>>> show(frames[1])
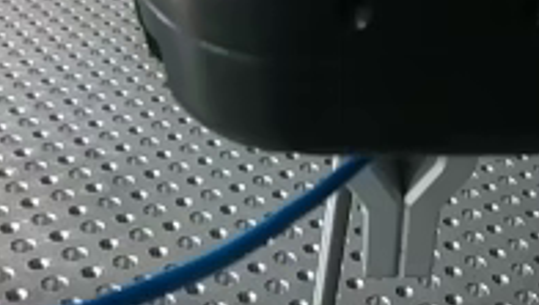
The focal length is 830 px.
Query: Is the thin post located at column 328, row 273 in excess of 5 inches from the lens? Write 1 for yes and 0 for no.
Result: 1
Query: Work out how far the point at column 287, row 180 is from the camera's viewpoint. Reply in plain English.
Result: The distance from the camera to the point at column 287, row 180 is 15.6 inches.
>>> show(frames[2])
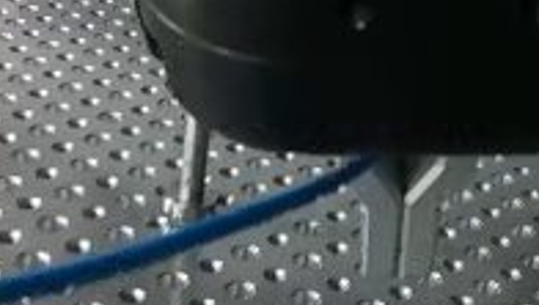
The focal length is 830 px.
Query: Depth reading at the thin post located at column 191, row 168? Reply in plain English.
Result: The depth at the thin post located at column 191, row 168 is 10.7 inches.
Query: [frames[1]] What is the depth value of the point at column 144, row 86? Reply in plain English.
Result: The distance from the camera to the point at column 144, row 86 is 18.8 inches.
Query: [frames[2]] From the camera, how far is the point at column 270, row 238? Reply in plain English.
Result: Looking through the camera, the point at column 270, row 238 is about 10.9 inches away.
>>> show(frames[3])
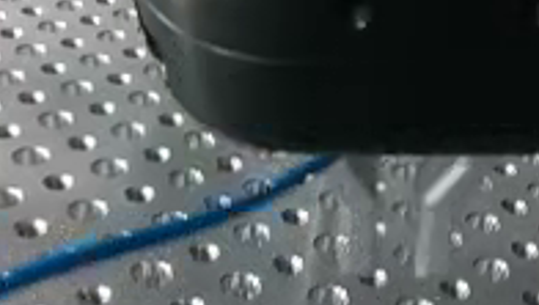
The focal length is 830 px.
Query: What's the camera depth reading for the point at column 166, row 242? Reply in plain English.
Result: The estimated depth of the point at column 166, row 242 from the camera is 7.8 inches.
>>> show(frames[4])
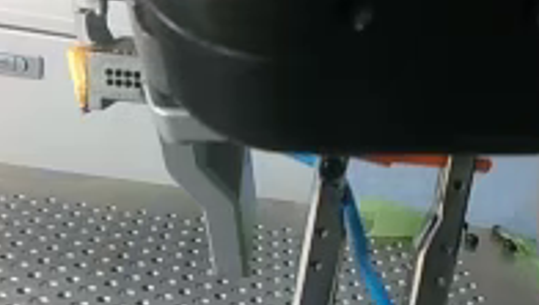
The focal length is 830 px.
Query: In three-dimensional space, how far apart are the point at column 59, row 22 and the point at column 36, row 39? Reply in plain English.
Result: The vector from the point at column 59, row 22 to the point at column 36, row 39 has a length of 1.4 inches.
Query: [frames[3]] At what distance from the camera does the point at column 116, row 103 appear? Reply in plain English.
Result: The camera is separated from the point at column 116, row 103 by 10.0 inches.
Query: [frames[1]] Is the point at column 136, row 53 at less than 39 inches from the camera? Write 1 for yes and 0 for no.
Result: 1
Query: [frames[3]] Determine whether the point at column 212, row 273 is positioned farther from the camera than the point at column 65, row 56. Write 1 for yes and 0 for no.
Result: 0
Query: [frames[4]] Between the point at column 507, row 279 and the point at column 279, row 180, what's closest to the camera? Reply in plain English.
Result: Between the point at column 507, row 279 and the point at column 279, row 180, the lens is nearest to the point at column 507, row 279.
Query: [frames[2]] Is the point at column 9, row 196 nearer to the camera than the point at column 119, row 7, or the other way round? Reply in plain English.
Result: Of the point at column 119, row 7 and the point at column 9, row 196, the camera is closer to the point at column 9, row 196.
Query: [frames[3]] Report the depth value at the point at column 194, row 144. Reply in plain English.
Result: Along the camera's viewing axis, the point at column 194, row 144 is 9.5 inches out.
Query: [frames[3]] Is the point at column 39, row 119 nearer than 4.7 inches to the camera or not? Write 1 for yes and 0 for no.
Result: 0
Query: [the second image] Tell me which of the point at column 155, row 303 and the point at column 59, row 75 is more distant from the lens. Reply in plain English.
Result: Measured from the camera, the farther of the point at column 155, row 303 and the point at column 59, row 75 is the point at column 59, row 75.
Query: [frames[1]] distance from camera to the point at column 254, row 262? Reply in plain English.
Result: Relative to the camera, the point at column 254, row 262 sits at a depth of 13.2 inches.
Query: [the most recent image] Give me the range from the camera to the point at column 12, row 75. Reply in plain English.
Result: The depth at the point at column 12, row 75 is 40.7 inches.
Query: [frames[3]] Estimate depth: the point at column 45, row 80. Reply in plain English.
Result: The distance between the lens and the point at column 45, row 80 is 10.2 inches.
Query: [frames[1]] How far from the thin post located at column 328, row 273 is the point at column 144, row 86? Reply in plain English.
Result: Measured point to point, the point at column 144, row 86 and the thin post located at column 328, row 273 are 9.6 inches apart.
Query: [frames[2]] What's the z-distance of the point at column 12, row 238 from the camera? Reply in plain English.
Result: The point at column 12, row 238 has a depth from the camera of 10.2 inches.
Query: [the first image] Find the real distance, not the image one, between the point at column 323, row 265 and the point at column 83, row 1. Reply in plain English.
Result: The Euclidean distance from the point at column 323, row 265 to the point at column 83, row 1 measures 15.1 inches.
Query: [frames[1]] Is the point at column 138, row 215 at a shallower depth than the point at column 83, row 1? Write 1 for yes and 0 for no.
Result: 1
